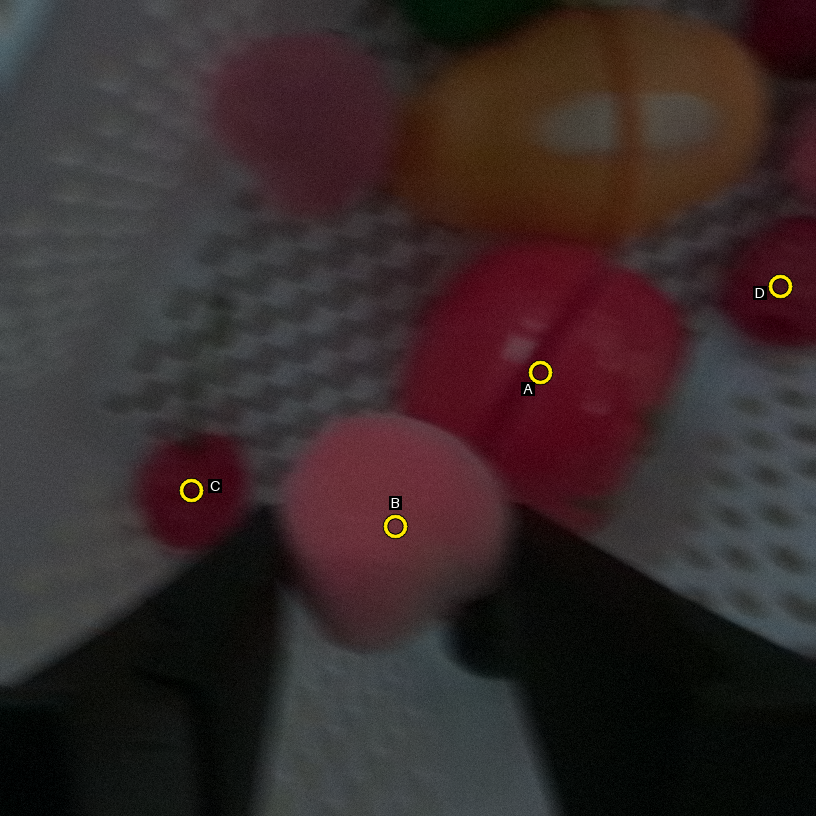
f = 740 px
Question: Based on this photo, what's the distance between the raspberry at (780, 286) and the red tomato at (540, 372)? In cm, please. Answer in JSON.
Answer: {"result_cm": 7.0}

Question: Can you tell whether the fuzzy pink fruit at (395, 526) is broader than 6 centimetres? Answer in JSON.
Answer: {"result": false}

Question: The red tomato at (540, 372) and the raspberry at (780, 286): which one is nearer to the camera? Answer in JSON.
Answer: {"result": "red tomato"}

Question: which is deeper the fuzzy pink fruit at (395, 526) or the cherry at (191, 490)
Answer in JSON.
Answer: {"result": "cherry"}

